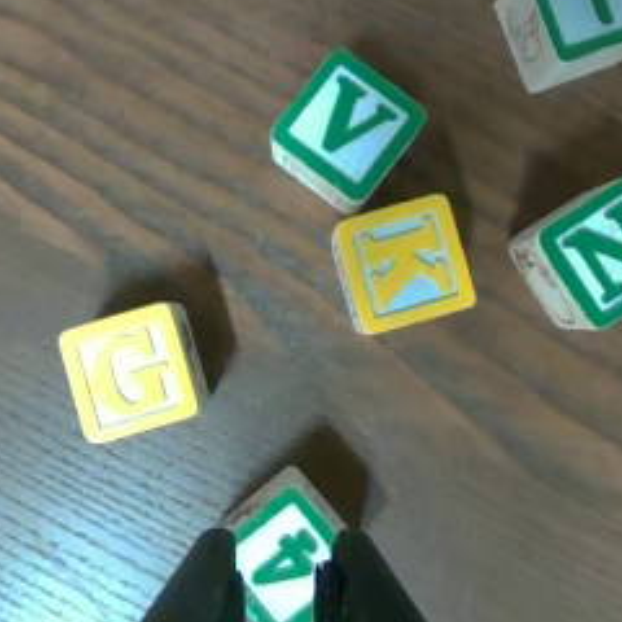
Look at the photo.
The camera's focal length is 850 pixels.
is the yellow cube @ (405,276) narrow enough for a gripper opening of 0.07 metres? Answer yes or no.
Yes
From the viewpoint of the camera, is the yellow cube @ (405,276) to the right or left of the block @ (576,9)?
left
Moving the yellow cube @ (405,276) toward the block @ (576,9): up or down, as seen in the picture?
up
